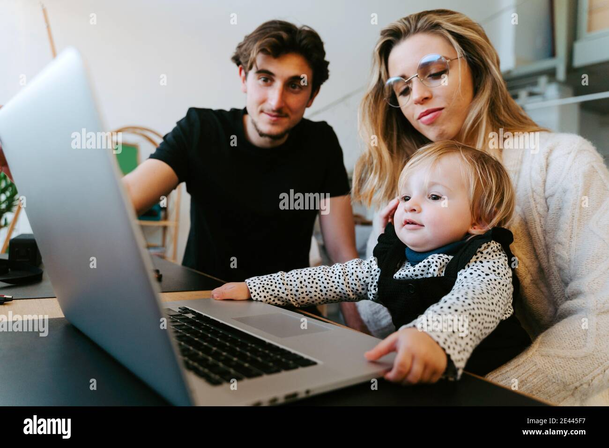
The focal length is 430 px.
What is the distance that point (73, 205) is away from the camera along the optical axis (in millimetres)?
428

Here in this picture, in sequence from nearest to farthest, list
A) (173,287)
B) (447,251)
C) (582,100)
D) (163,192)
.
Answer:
(447,251) → (173,287) → (163,192) → (582,100)

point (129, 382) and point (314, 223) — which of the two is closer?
point (129, 382)

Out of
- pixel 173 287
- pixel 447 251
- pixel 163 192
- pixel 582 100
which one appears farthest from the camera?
pixel 582 100

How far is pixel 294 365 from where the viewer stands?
1.44ft

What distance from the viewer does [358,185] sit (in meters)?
1.34

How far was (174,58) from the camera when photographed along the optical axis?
130 inches

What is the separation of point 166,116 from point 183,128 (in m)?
2.08

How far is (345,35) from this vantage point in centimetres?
365

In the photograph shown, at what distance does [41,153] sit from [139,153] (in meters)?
3.04

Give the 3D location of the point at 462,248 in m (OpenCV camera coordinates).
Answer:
(0.27, 0.04, 0.74)

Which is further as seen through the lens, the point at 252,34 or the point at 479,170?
the point at 252,34

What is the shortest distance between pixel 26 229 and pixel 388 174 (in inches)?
108

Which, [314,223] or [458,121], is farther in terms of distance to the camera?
[314,223]

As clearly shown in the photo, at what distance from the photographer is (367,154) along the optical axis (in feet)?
4.19

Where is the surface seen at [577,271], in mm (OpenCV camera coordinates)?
(500, 86, 785)

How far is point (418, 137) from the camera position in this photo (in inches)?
49.3

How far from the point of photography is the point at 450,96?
102 centimetres

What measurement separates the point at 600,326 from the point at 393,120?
76 cm

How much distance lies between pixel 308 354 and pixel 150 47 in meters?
3.30

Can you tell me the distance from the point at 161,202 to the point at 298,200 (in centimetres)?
174

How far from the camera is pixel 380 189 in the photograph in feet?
4.04

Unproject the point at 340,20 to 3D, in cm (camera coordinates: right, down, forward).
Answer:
(30, -172, 362)
